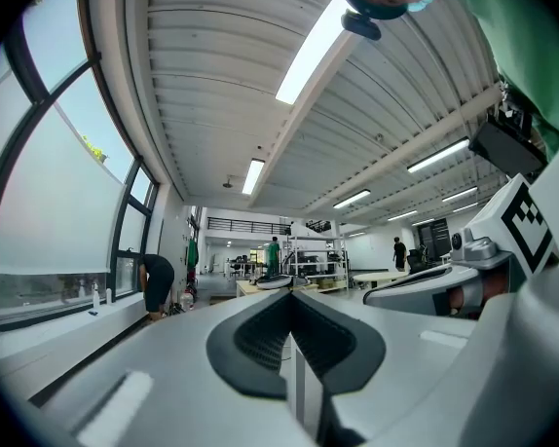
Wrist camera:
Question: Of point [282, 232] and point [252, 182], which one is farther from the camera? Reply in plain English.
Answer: My answer is point [282, 232].

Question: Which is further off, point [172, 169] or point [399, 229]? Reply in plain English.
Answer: Looks like point [399, 229].

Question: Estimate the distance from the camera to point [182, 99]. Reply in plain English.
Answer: That's 1.30 m.

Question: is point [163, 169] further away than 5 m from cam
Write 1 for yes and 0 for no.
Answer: 0

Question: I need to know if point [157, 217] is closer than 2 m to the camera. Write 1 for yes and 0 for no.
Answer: 0

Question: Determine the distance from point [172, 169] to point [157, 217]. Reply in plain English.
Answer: 1.00 m

